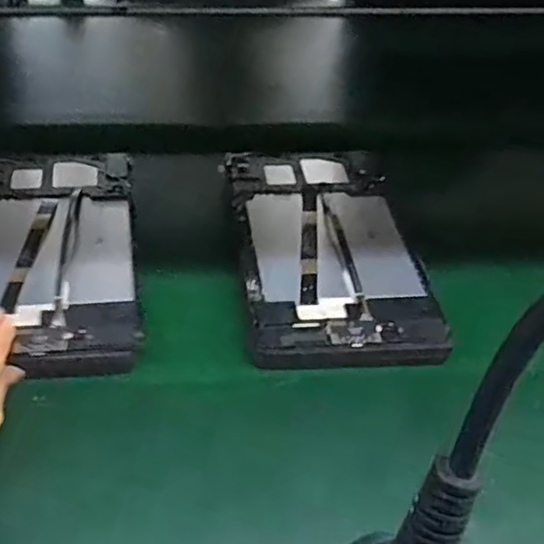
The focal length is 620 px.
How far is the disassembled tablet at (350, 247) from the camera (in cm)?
53.8
